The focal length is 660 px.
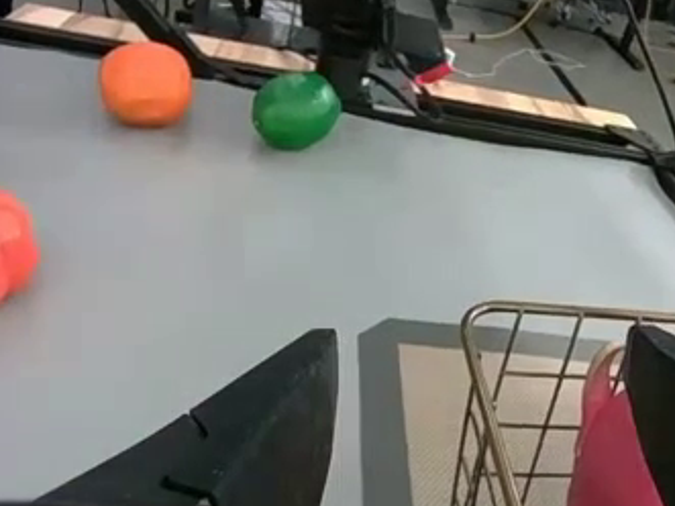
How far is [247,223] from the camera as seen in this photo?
0.506 metres

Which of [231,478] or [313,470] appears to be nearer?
[231,478]

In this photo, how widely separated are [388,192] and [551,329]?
192 mm

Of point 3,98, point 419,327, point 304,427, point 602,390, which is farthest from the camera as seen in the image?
point 3,98

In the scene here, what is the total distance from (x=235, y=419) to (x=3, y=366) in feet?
1.090

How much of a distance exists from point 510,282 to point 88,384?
29.3 centimetres

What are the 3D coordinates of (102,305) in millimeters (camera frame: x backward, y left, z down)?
(-413, 135, 30)

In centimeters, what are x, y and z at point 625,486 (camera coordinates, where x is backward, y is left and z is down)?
(-22.8, -10.4, 8.5)

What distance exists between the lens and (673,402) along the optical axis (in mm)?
84

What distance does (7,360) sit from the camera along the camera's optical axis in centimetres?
36.9

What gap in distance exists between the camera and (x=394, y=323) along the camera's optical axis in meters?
0.435

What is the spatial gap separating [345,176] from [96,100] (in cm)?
23.4

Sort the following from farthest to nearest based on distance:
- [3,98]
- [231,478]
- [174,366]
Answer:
[3,98], [174,366], [231,478]

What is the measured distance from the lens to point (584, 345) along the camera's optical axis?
0.444 m

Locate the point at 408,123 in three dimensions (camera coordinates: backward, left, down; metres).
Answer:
(-0.691, -0.076, -0.135)

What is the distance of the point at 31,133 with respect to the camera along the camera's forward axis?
0.562 meters

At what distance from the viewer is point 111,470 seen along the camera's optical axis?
0.067 metres

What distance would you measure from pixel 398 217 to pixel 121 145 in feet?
0.762

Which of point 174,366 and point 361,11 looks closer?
point 174,366

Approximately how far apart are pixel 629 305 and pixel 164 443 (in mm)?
485

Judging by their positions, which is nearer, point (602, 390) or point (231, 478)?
point (231, 478)

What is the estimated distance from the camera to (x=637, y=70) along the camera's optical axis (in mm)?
3799

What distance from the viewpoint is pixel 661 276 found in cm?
53.1
